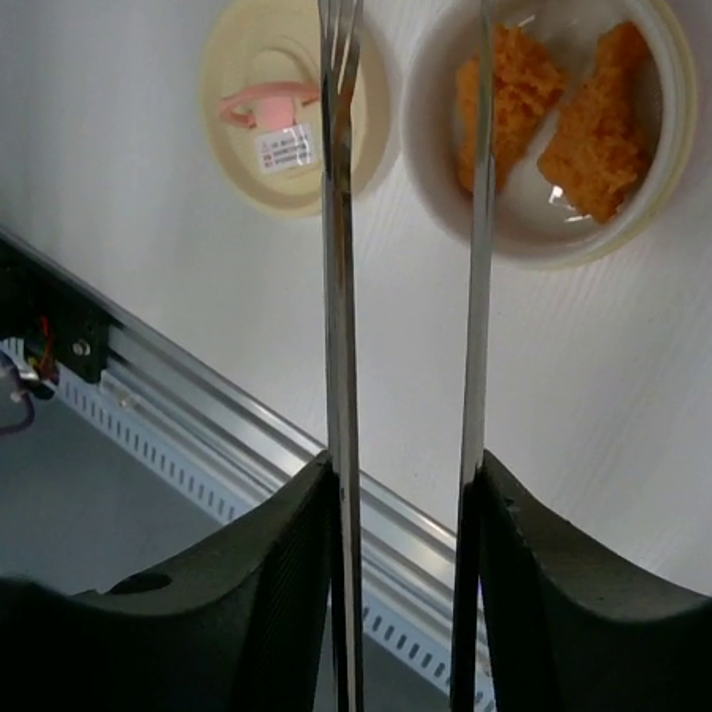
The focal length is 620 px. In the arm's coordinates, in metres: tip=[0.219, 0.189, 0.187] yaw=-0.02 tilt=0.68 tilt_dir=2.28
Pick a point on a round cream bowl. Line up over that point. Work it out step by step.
Round cream bowl: pixel (554, 250)
Going straight down, the gripper lands at: (587, 293)
Offset right in the image ≈ -0.004 m
Offset up in the image ≈ 0.029 m
Image right, in the arm's axes = (cos(yaw), sin(yaw)) = (cos(-0.02), sin(-0.02)) = (1.000, -0.020)
Image up, in the arm's axes = (-sin(yaw), cos(yaw)) = (0.020, 1.000)
Move = offset right × image right + offset up × image up = -0.004 × (1.000, -0.020) + 0.029 × (0.020, 1.000) = (-0.003, 0.029) m
Goal = tip + move = (0.219, 0.189) + (-0.003, 0.029) = (0.216, 0.218) m
Distance to move = √((-0.003)² + 0.029²) = 0.029 m
Lined up to begin with (within 0.02 m)? 0.029 ≥ 0.02, so no
